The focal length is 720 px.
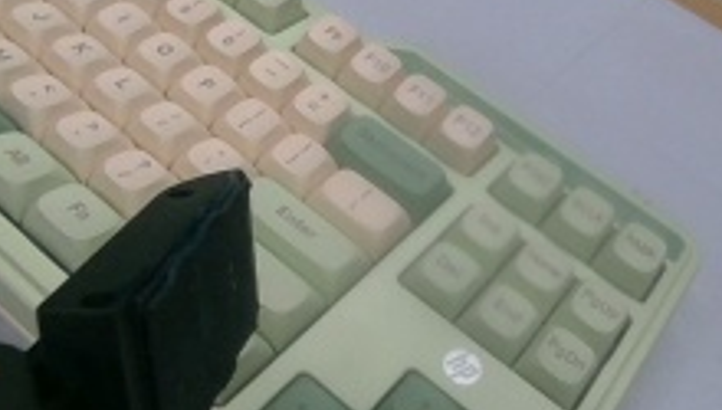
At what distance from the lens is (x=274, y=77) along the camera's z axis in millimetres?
226

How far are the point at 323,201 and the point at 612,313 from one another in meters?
0.086

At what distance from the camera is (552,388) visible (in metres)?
0.180

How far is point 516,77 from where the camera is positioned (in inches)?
12.56

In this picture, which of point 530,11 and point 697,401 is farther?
point 530,11

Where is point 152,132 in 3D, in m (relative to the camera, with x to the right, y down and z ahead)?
(-0.057, -0.020, 0.206)

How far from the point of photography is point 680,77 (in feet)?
1.155

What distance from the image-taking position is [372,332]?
0.185 metres

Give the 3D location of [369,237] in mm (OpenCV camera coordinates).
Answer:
(3, 9, 198)

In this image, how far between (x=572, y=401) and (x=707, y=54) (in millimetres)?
273

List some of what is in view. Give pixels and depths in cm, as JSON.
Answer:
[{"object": "keyboard", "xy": [408, 342], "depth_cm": 18.4}]

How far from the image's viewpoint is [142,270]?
0.241 feet

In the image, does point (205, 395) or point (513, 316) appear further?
point (513, 316)

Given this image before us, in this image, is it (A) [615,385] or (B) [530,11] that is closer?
(A) [615,385]

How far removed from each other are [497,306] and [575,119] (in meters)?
0.149

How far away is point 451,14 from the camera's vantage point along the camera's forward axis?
341 millimetres

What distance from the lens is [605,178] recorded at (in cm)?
23.4

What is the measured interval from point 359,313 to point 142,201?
0.206 ft
